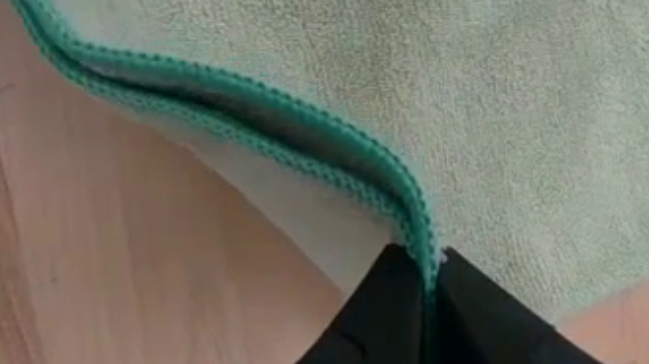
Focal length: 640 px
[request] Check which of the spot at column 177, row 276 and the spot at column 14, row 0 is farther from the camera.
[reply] The spot at column 177, row 276
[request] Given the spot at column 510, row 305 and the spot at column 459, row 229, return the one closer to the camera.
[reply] The spot at column 510, row 305
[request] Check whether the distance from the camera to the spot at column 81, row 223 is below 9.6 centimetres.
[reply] No
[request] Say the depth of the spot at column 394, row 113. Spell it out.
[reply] Eighteen centimetres
